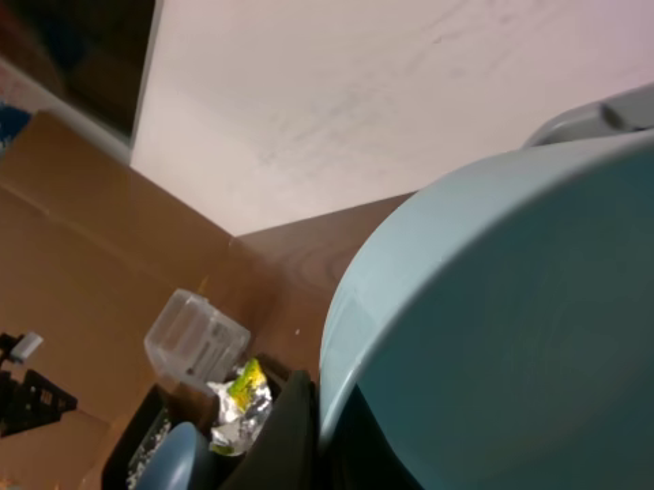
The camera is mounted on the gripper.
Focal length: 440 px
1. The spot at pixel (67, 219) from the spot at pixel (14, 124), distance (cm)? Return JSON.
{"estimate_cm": 27.6}
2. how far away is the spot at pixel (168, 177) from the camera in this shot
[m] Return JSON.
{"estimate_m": 1.089}
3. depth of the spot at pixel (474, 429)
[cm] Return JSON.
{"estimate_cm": 14.3}
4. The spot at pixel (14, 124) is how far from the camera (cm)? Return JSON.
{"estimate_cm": 108.1}
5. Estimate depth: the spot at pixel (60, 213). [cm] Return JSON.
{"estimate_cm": 109.7}
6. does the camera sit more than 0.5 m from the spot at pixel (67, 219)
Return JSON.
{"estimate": true}
